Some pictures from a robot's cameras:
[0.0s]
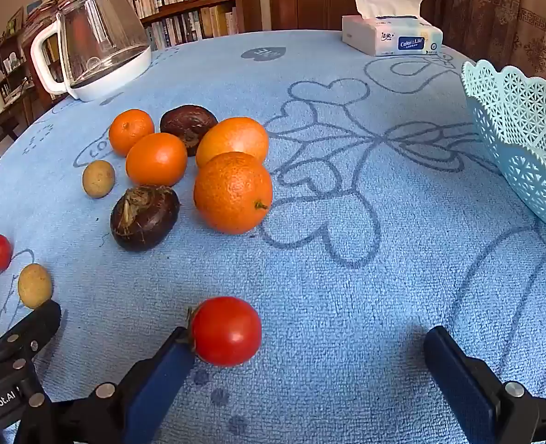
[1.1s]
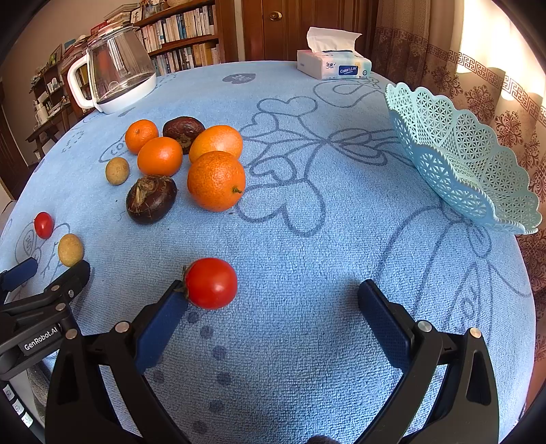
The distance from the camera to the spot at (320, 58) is 27.6 centimetres.
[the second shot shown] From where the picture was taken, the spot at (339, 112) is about 22.3 centimetres away.
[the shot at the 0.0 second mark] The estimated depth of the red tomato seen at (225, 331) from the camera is 9.2 centimetres.
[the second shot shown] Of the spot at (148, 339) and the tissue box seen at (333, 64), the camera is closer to the spot at (148, 339).
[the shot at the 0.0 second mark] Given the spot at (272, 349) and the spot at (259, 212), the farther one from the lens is the spot at (259, 212).
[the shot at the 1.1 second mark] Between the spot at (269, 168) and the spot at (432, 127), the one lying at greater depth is the spot at (432, 127).
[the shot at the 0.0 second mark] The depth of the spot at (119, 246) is 15.1 centimetres.
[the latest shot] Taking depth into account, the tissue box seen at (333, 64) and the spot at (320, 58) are 2.7 centimetres apart.
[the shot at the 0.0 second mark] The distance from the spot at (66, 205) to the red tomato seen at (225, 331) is 19.0 centimetres.
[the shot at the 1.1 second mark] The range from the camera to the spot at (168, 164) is 15.3 centimetres.
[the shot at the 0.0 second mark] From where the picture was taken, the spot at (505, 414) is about 4.1 centimetres away.
